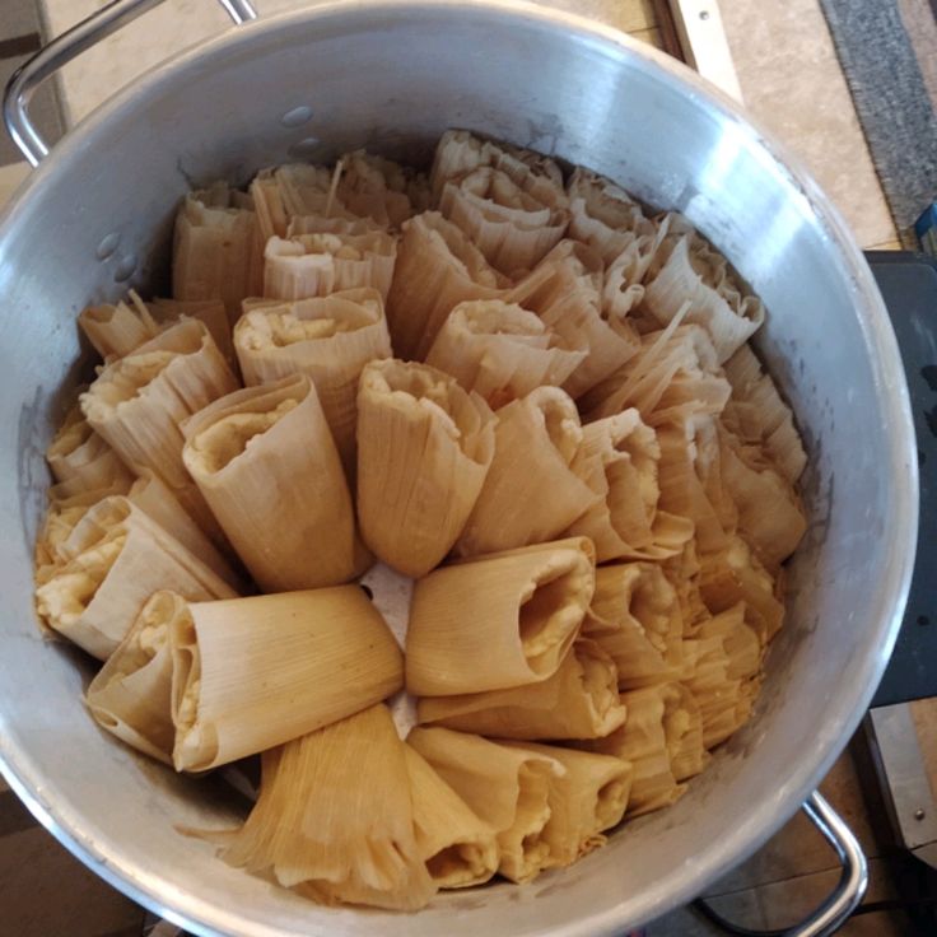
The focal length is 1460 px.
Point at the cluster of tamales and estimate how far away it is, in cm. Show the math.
Position in the image: (450, 475)
Edges: (150, 755), (711, 246)
Size in the image = √((711 - 150)² + (755 - 246)²) = 757 px
Physical size ≈ 36.7 cm
Distance from the camera = focal length · physical size / size in the image = 1460 · 36.7 / 757 = 70.8 cm
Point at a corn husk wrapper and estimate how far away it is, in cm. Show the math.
Position in the image: (274, 670)
Edges: (172, 708), (388, 629)
Size in the image = √((388 - 172)² + (708 - 629)²) = 230 px
Physical size ≈ 10.8 cm
Distance from the camera = focal length · physical size / size in the image = 1460 · 10.8 / 230 = 68.6 cm
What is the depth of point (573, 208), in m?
0.775
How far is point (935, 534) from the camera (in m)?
0.791
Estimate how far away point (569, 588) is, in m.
0.678
